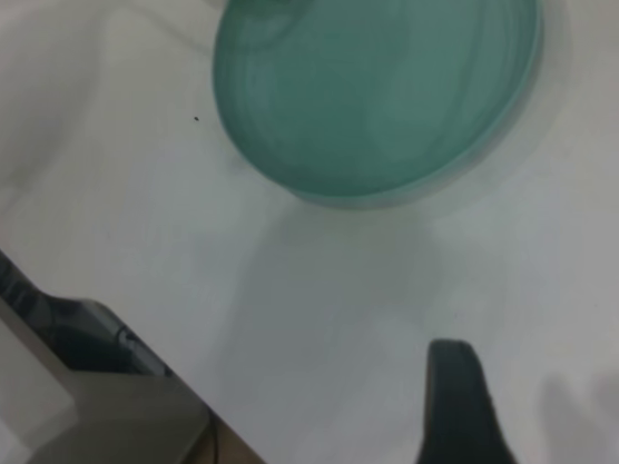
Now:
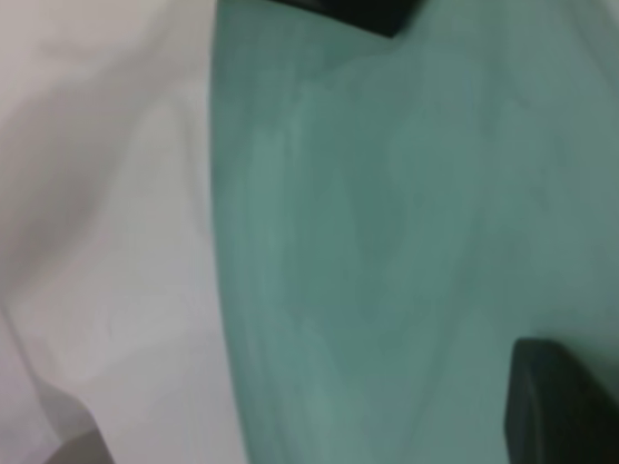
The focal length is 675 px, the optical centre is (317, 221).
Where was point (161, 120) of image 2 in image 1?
[112, 65]
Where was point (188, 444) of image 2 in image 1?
[195, 296]
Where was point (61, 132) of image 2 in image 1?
[19, 98]
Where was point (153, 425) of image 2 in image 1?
[161, 293]
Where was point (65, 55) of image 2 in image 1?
[7, 36]
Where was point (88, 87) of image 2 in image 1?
[36, 56]
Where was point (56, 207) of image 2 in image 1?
[28, 158]
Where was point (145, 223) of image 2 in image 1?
[116, 146]
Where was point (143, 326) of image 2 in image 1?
[133, 224]
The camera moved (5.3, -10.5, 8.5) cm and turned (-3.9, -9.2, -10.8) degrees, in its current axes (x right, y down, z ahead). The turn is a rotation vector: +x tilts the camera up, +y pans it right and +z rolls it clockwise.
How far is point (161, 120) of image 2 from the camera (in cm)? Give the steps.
Match in image 1: (112, 65)
Lens distortion: small
With the camera's turn undone = (112, 65) rotated by (3.9, 9.2, 10.8) degrees = (259, -4)
Shift in y = -4 - 120 = -124 px
Pixels from centre = -4 - 221 = -225 px
Depth = (focal length × move down - pixels from centre × move ahead) / shift = (675 × (-10.5) - (-225) × 8.5) / (-124) = (-7087.5 - (-1912.5)) / (-124) = -5175 / (-124) = 41.7 cm
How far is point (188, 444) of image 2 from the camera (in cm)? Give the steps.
Match in image 1: (195, 296)
Lens distortion: small
With the camera's turn undone = (195, 296) rotated by (3.9, 9.2, 10.8) degrees = (297, 235)
Shift in y = 235 - 444 = -209 px
Pixels from centre = 235 - 221 = 14 px
Depth = (focal length × move down - pixels from centre × move ahead) / shift = (675 × (-10.5) - 14 × 8.5) / (-209) = (-7087.5 - 119) / (-209) = -7206.5 / (-209) = 34.5 cm
